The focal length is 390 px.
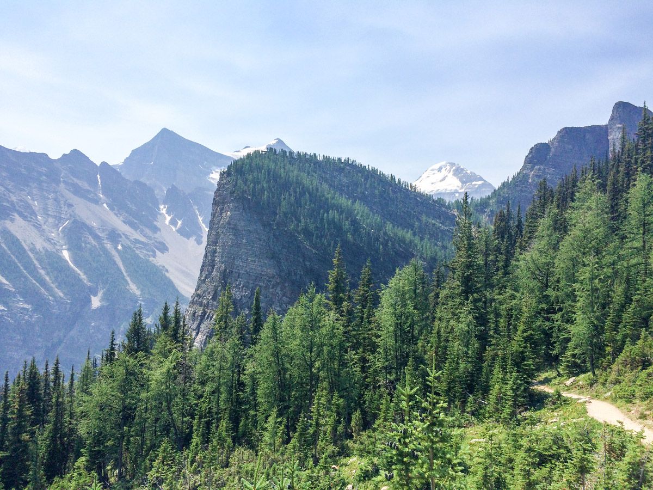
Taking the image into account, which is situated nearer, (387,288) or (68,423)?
(387,288)

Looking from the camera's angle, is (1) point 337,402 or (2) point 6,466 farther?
(2) point 6,466

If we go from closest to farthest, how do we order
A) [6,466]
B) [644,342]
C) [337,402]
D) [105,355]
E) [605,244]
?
[644,342]
[337,402]
[605,244]
[6,466]
[105,355]

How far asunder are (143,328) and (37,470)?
28.0m

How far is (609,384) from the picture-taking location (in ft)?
85.9

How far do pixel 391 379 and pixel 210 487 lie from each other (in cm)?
2054

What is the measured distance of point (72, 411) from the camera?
60312 millimetres

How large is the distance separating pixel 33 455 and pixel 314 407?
158 ft

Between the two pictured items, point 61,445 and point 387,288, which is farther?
point 61,445

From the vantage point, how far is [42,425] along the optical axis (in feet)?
214

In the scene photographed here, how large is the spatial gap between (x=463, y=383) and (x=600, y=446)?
17.1 metres

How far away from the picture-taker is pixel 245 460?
36.2 metres

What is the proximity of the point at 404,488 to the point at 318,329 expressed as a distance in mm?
28653

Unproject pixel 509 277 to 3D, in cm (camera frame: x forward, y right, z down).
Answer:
(5603, 2652, 470)

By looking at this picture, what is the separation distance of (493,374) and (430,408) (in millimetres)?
20684

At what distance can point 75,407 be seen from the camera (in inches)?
2333

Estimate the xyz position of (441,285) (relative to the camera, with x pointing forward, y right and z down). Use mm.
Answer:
(78938, 23554, 8297)

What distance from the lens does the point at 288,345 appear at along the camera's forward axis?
4384 cm

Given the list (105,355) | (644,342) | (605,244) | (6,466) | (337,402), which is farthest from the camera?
(105,355)

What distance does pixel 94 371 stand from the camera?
7606 centimetres

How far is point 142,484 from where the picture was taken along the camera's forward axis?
123 feet

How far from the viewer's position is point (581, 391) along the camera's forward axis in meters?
27.6

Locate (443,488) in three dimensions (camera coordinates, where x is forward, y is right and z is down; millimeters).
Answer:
(14297, 4327, 9006)
